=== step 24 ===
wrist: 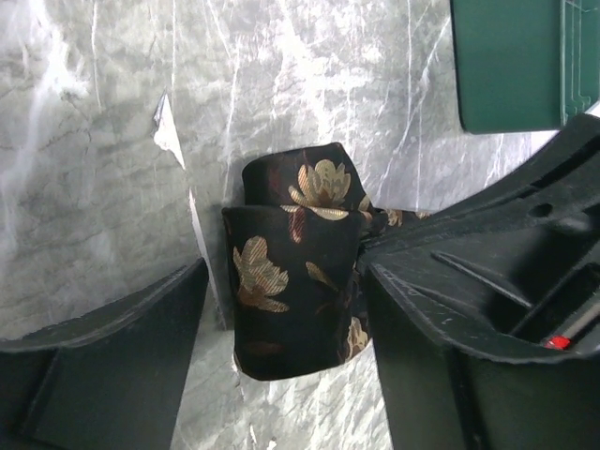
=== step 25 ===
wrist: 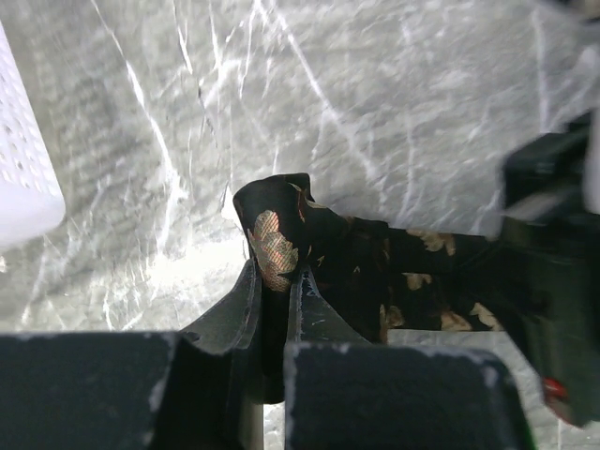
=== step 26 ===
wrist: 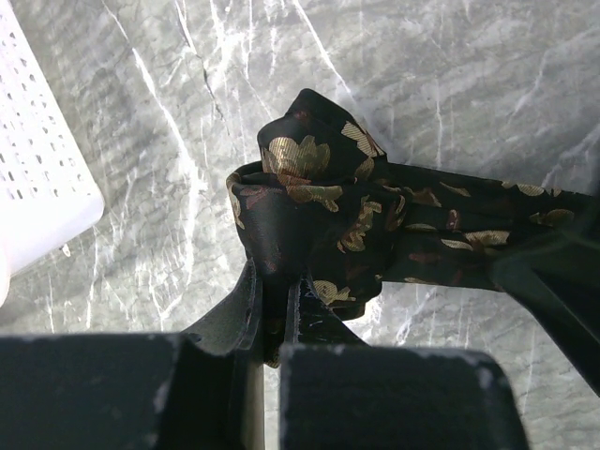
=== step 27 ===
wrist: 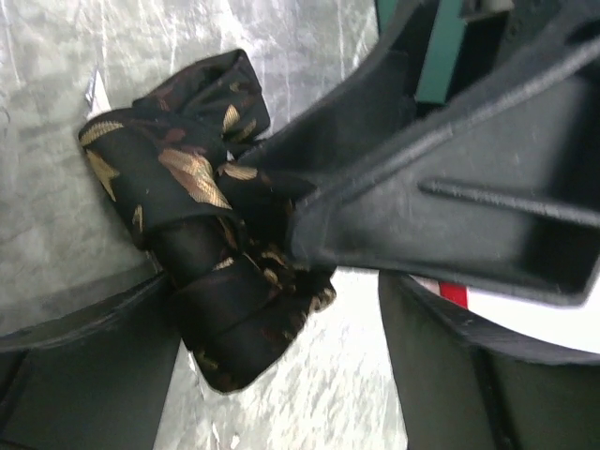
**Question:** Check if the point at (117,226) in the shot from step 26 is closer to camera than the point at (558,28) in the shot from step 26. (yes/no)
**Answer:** No

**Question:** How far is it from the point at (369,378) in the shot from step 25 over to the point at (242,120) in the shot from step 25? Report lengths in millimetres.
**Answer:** 228

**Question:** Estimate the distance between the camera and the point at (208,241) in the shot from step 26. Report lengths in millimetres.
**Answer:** 253

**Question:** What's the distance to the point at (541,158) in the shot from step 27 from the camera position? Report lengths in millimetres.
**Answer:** 92

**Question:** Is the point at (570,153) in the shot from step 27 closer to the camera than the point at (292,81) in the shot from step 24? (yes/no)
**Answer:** Yes

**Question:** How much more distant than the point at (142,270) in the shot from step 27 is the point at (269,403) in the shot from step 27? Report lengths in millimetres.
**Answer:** 68

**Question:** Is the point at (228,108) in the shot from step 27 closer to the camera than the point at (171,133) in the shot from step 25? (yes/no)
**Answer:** Yes

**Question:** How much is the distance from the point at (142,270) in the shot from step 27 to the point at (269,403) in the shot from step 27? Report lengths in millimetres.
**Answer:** 116

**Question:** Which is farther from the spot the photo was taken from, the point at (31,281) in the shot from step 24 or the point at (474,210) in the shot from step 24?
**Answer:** point at (474,210) in the shot from step 24

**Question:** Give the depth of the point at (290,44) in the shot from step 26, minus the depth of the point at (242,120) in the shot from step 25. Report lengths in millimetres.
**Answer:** -34

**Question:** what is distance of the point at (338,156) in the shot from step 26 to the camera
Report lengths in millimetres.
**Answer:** 146

